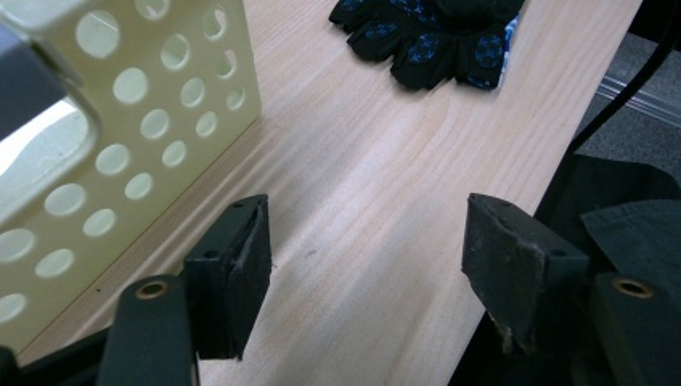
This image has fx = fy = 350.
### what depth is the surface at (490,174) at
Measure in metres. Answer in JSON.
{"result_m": 0.141}

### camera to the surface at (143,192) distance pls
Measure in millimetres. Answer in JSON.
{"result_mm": 111}

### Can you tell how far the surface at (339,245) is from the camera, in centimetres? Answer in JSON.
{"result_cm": 12.5}

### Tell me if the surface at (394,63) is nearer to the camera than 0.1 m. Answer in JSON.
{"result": false}

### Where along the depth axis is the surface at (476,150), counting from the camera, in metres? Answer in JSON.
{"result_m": 0.147}

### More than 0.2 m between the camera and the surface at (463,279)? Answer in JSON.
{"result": false}

